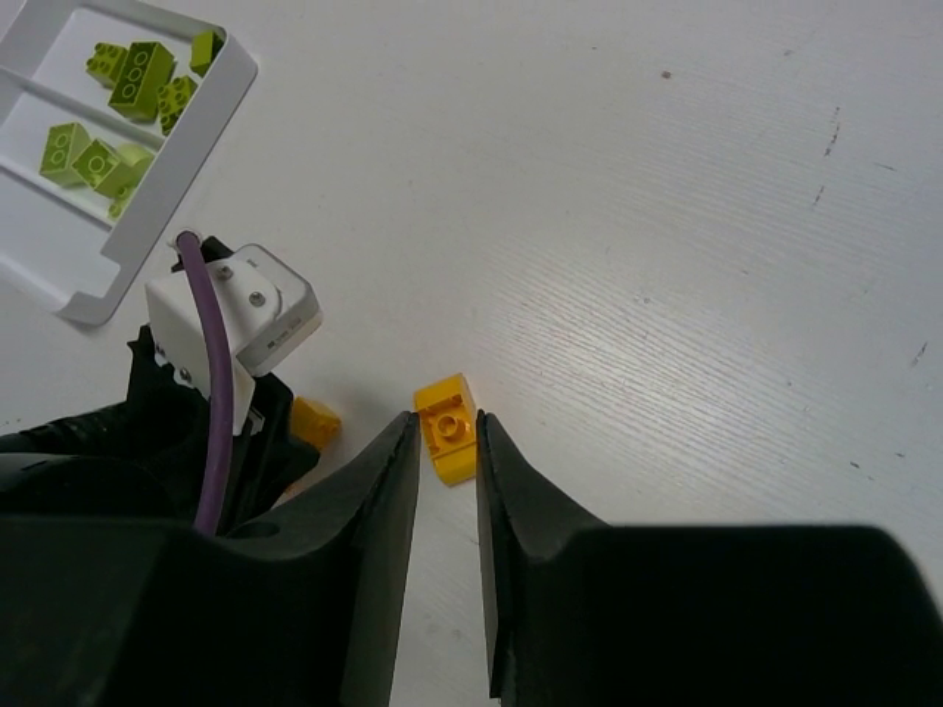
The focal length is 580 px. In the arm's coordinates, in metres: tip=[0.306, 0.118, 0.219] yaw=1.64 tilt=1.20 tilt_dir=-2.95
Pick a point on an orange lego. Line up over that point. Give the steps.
Orange lego: at (444, 404)
Spot straight below the gripper: (557, 488)
Offset right in the image ≈ -0.064 m
Offset up in the image ≈ 0.049 m
Image right, in the arm's axes = (cos(yaw), sin(yaw)) = (cos(1.64), sin(1.64)) = (-0.069, 0.998)
Image up, in the arm's axes = (-sin(yaw), cos(yaw)) = (-0.998, -0.069)
Move = offset right * image right + offset up * image up = -0.064 * (-0.069, 0.998) + 0.049 * (-0.998, -0.069) = (-0.044, -0.067) m
Goal = tip + move = (0.306, 0.118) + (-0.044, -0.067) = (0.262, 0.051) m
Length of the move = sqrt((-0.044)^2 + (-0.067)^2) = 0.080 m
Lined up before the move (within 0.02 m)? 0.080 >= 0.02, so no
